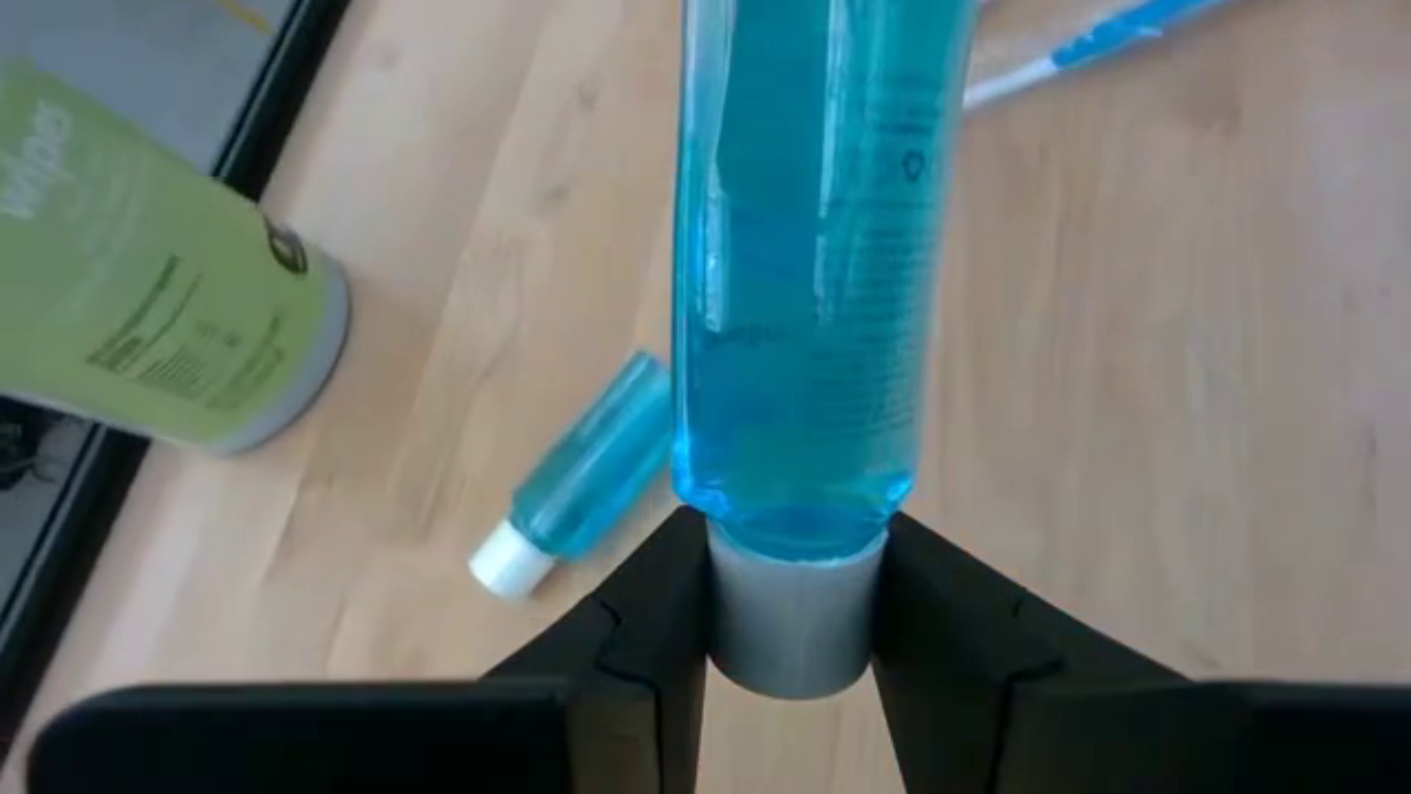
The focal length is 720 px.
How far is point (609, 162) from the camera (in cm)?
29.6
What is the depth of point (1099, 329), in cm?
20.2
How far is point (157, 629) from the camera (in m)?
0.297
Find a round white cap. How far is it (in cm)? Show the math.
Position in the image: (512, 565)
Edge pixels: (483, 543), (536, 586)
Size in pixels = sqrt((536 - 483)^2 + (586 - 543)^2) = 68 px
Actual size ≈ 2.2 cm
Distance = focal length * actual size / size in pixels = 720 * 2.2 / 68 = 23.3 cm
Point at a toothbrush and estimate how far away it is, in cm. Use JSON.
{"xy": [1094, 47], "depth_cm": 23.0}
